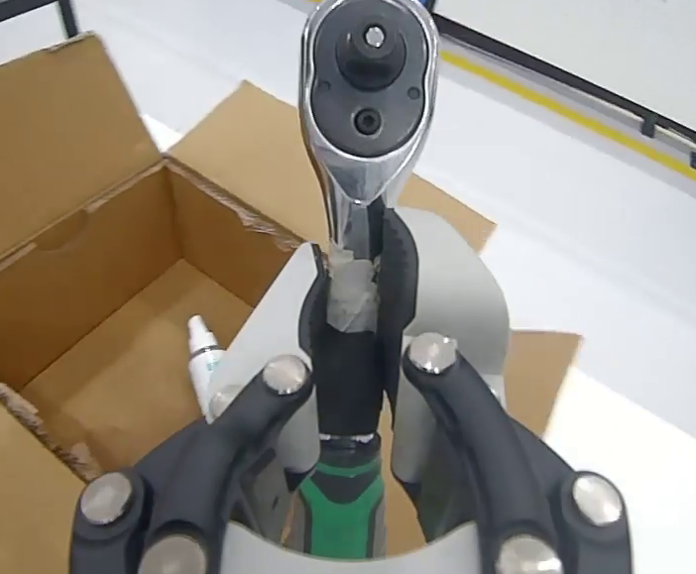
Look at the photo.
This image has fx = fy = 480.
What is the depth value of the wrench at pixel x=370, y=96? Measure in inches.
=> 3.9 inches, roughly.
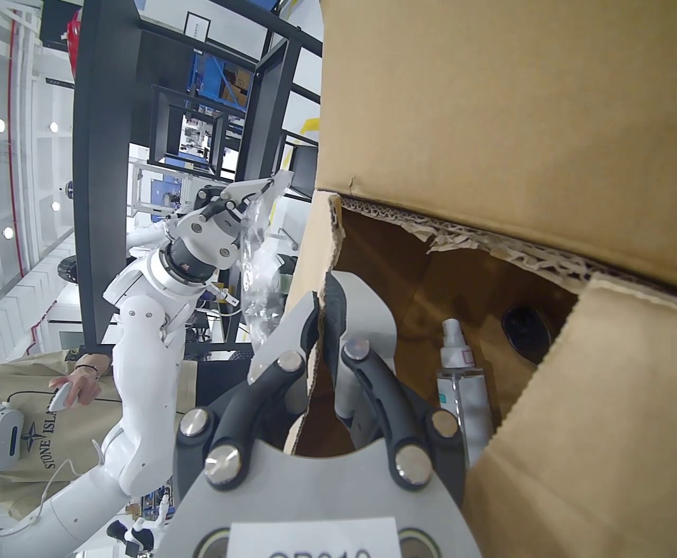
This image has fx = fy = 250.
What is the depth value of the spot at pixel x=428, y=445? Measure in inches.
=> 2.4 inches, roughly.
